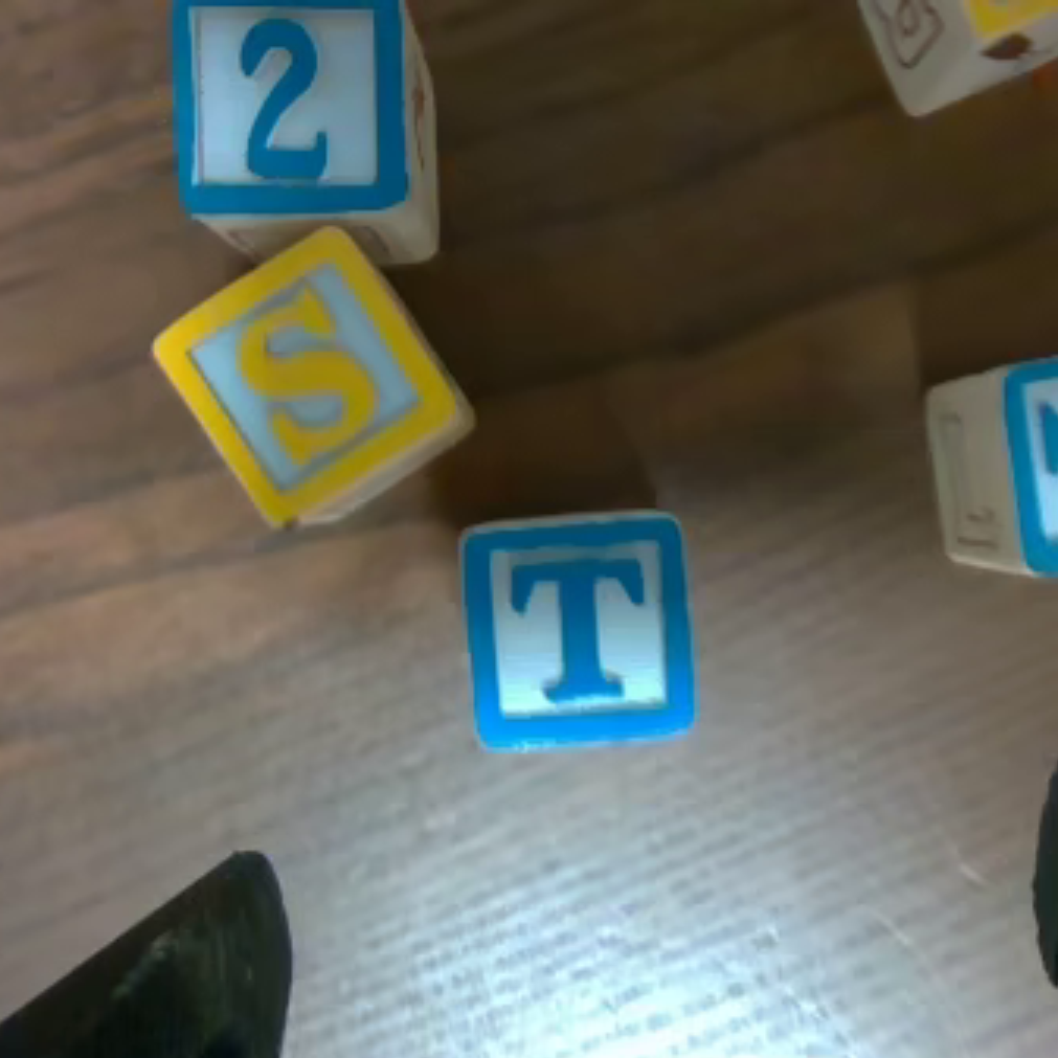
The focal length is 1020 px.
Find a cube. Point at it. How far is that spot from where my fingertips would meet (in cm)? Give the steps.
Where the fingertips would meet: at (644, 936), depth ~ 9.5 cm
Cube: at (318, 390), depth ~ 13.6 cm
Ahead = object depth - fingertip depth = 13.6 - 9.5 = 4.1 cm
Right of the fingertips ~ -4.3 cm
Down from the fingertips ~ -5.8 cm
Distance = sqrt(ahead**2 + right**2 + down**2) = sqrt(4.1**2 + (-4.3)**2 + (-5.8)**2) = 8.3 cm
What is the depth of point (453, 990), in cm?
17.1
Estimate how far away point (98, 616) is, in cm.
16.4
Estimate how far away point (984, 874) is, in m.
0.177
